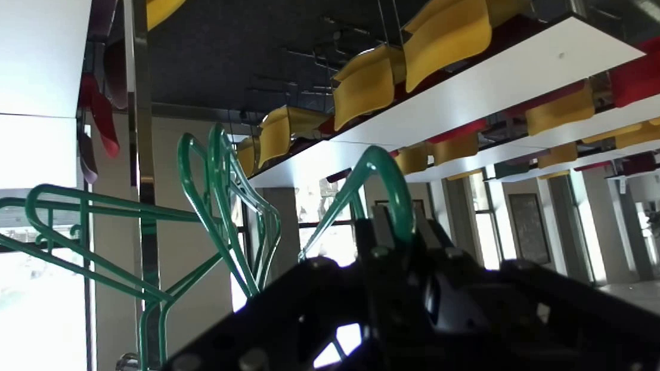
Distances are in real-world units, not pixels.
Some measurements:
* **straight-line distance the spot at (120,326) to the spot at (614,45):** 3.74 m.
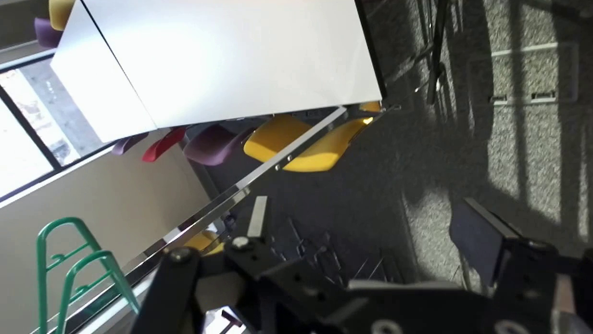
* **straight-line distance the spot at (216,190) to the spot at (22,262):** 1.86 m.
